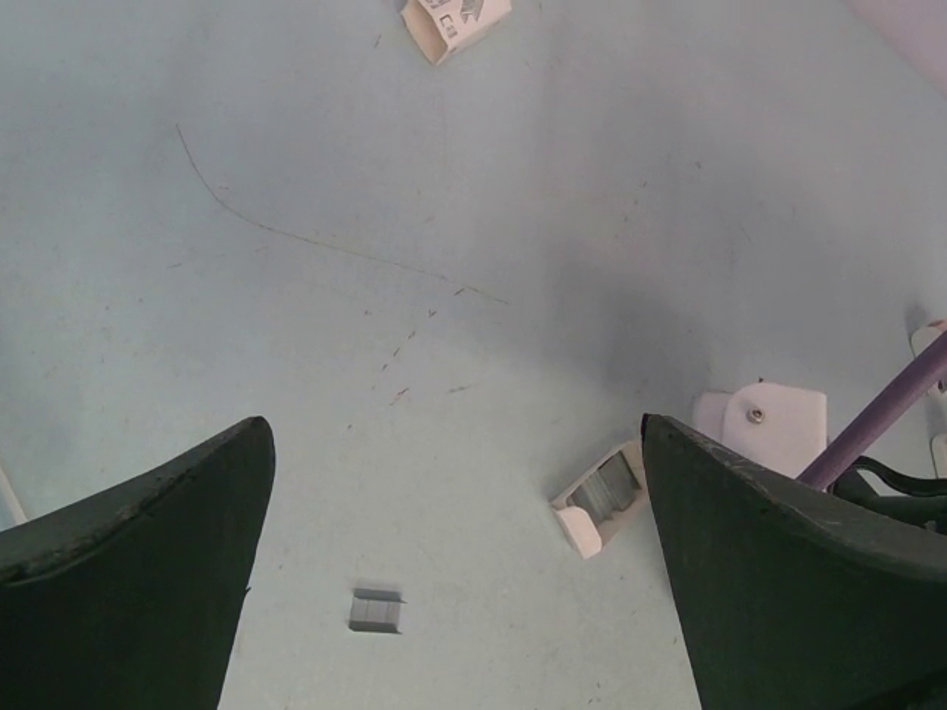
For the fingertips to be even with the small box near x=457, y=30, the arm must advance 24.0 cm.
